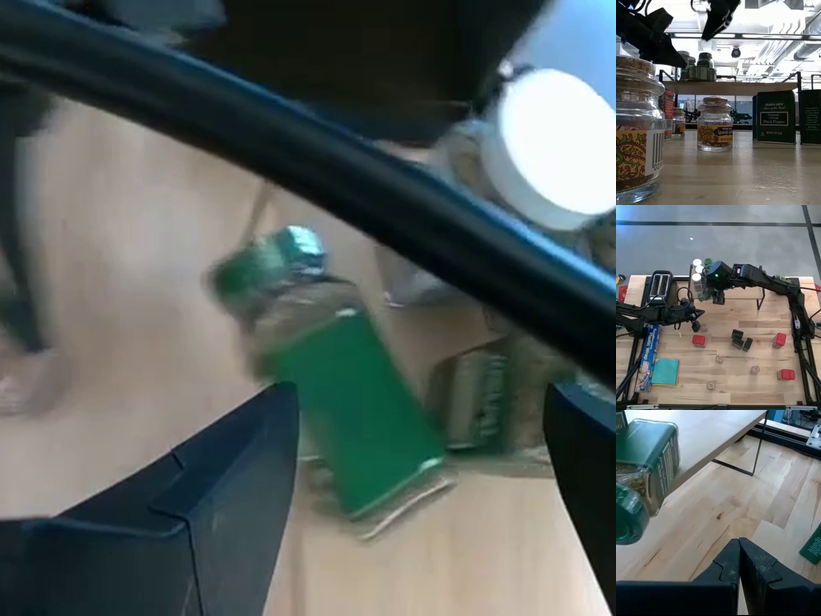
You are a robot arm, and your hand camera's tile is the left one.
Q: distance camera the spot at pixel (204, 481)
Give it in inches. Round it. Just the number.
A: 3
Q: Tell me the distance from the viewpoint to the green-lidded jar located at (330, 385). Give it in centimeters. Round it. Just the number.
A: 18
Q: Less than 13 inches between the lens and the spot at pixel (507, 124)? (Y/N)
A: Y
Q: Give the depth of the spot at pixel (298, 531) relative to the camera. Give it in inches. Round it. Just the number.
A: 8
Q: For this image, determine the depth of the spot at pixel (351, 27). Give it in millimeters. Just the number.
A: 356
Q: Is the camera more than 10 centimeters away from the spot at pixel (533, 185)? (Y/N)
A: Y
